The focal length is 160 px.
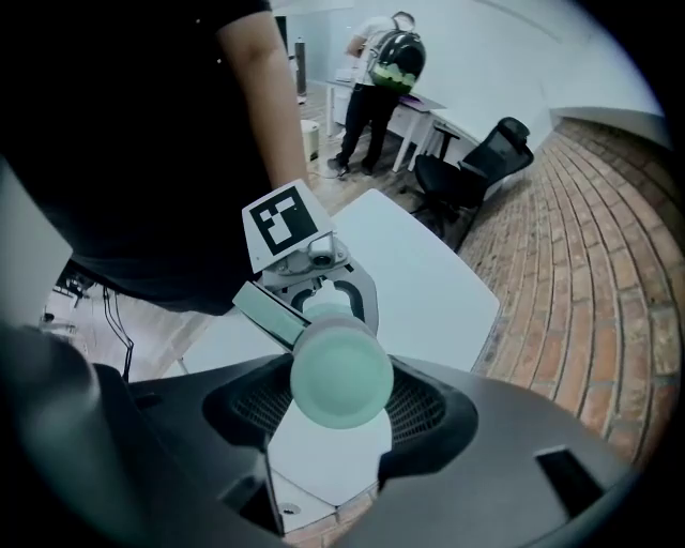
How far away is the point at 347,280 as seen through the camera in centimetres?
17.7

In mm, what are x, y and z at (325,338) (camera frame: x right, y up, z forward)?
(-5, -25, 63)

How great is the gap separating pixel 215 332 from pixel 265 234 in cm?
33.7

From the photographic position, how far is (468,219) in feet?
4.772

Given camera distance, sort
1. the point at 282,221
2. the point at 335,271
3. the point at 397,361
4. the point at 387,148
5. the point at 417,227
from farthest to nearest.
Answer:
the point at 387,148, the point at 417,227, the point at 335,271, the point at 282,221, the point at 397,361

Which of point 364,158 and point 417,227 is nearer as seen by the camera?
point 417,227

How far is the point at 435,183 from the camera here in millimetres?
974

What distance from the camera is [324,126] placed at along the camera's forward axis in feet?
6.262

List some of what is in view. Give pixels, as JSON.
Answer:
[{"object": "person", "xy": [371, 107]}]

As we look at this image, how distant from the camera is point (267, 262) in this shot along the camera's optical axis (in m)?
0.147

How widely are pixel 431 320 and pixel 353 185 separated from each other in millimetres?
1552

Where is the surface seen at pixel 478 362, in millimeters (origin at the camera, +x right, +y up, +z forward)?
(396, -240, 337)

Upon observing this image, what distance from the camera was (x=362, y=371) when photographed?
0.200ft

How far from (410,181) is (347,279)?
1960 millimetres

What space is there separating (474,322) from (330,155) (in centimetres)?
211.5

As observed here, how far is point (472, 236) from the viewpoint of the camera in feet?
3.725

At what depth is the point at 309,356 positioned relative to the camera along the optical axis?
0.062 metres

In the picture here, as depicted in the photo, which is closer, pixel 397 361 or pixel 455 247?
pixel 397 361
